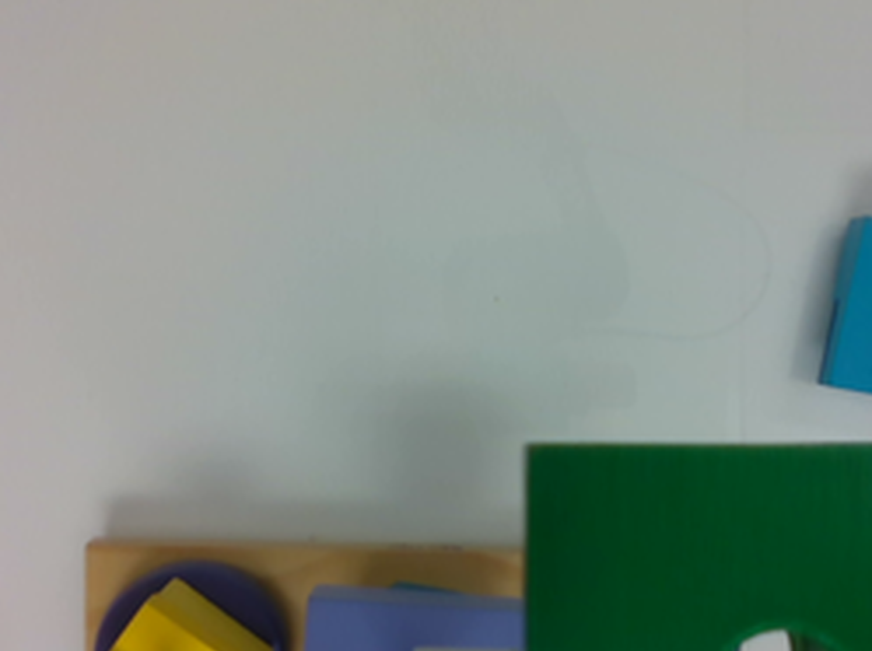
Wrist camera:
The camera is 464mm above the table.
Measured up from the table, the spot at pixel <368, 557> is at 15mm.
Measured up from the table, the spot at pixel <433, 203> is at 0mm.
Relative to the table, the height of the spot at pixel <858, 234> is 18mm.
